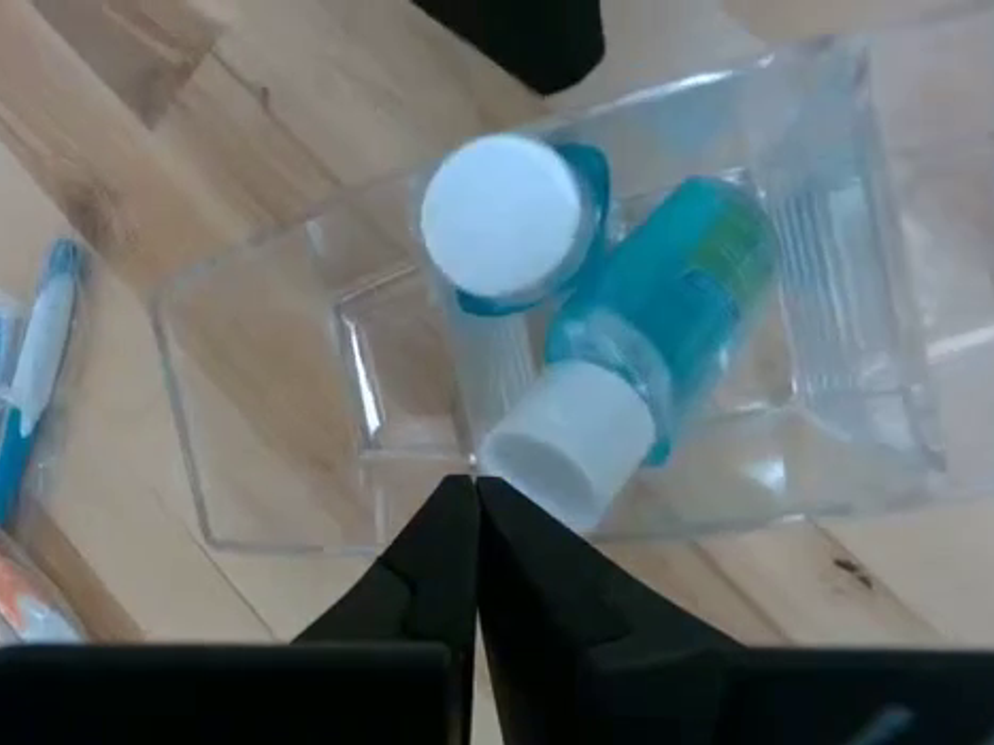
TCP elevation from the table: 89mm.
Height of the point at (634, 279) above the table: 59mm.
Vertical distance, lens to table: 193mm.
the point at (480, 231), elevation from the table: 97mm.
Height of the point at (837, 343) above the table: 0mm.
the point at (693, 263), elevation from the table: 49mm.
